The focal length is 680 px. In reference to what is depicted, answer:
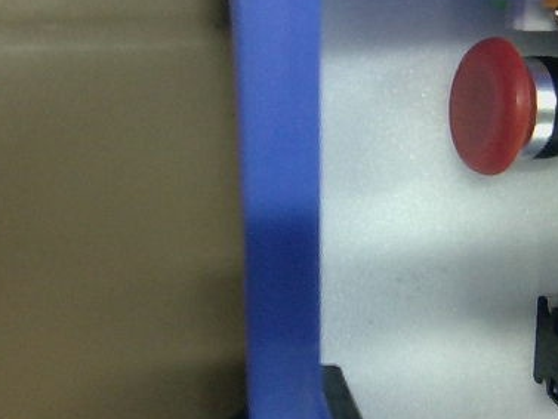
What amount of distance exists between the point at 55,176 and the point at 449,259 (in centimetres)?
14.6

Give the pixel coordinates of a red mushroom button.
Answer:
[496, 107]

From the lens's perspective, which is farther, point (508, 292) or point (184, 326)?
point (184, 326)

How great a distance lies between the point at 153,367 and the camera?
28.6cm

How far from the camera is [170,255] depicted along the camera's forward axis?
0.893 ft

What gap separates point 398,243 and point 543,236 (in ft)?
0.149

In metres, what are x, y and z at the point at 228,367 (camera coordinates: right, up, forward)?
(-0.021, -0.066, 0.291)

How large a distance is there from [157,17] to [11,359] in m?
0.147

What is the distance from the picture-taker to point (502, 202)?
0.711 feet

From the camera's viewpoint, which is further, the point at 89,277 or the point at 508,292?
the point at 89,277

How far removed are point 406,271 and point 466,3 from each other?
8.4 centimetres

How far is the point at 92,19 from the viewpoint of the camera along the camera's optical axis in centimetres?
24.3

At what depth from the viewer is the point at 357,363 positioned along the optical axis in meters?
0.236

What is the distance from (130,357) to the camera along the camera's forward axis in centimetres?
28.3

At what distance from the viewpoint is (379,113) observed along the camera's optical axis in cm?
20.7

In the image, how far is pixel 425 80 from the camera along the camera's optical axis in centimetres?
20.3

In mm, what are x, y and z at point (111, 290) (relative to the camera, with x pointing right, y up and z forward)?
(-67, -32, 273)
